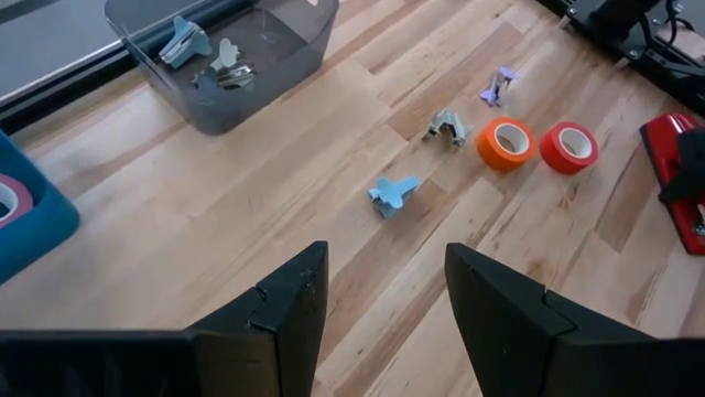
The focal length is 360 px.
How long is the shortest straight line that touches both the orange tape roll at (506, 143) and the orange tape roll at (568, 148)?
approximately 24mm

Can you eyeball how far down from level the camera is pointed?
approximately 64°

